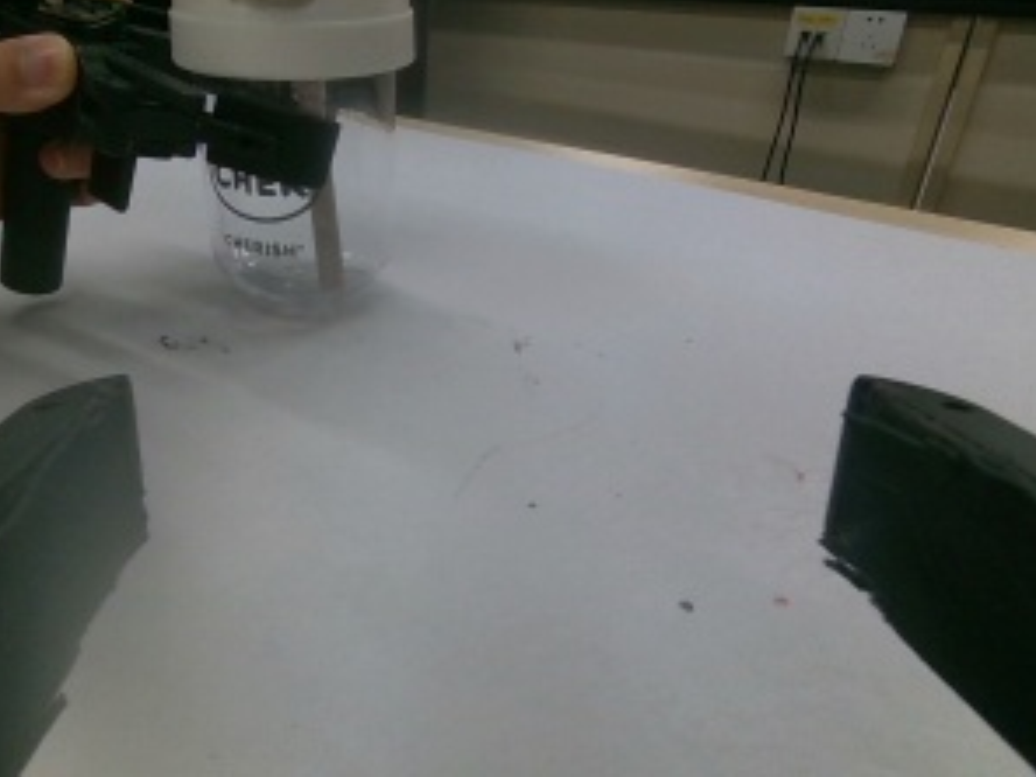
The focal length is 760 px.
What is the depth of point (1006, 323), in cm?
29.7
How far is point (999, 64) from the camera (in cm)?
118.2
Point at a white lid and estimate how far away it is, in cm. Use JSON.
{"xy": [274, 15], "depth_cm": 23.2}
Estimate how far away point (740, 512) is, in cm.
20.3
